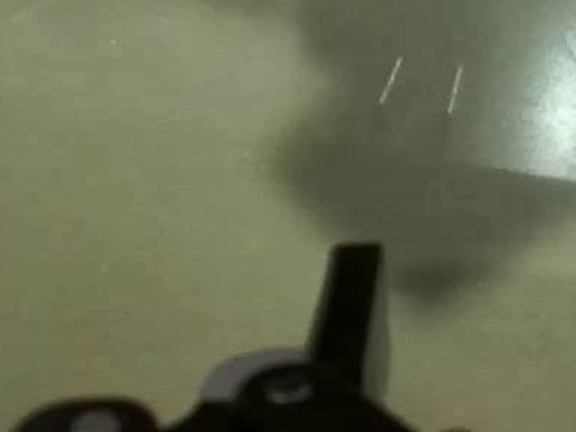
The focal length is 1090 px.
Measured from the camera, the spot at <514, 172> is 361 millimetres away.
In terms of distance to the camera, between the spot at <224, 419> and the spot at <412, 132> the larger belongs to the spot at <412, 132>.
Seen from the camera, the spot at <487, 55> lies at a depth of 346 millimetres.
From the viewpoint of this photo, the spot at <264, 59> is 365 millimetres away.
